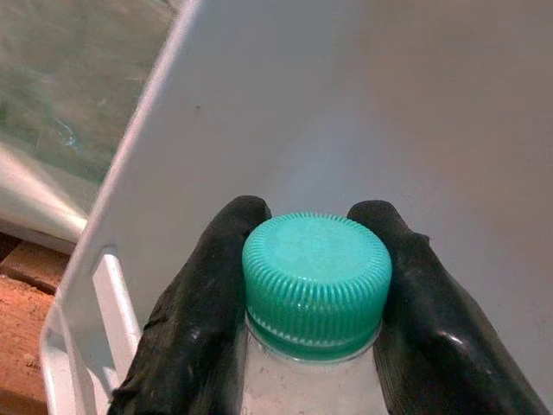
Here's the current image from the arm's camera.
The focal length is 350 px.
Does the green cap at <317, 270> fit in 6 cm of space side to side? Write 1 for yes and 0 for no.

1

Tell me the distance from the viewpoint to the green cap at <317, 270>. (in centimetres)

6.4 cm from the camera.

